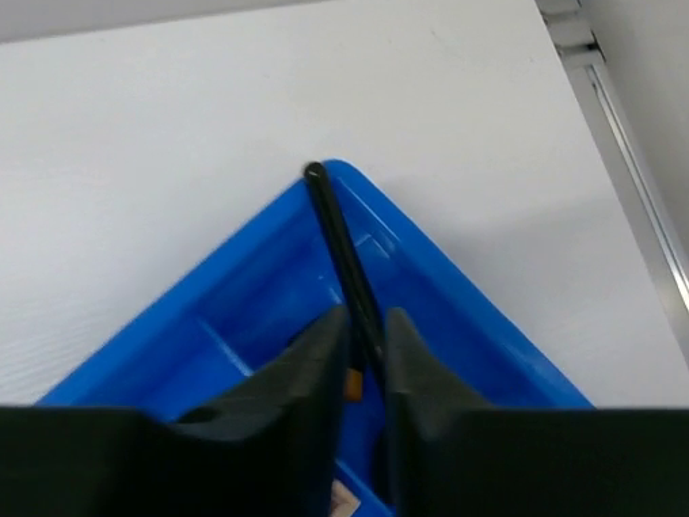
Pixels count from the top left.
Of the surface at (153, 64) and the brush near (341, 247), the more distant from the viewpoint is the surface at (153, 64).
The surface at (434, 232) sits 0.322 meters from the camera.
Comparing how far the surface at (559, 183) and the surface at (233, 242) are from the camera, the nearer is the surface at (233, 242).
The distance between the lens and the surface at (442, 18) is 0.361 meters.
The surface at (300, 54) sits 0.337 meters from the camera.
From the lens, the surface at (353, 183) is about 0.232 meters away.
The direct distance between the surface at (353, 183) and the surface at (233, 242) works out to 0.056 meters.
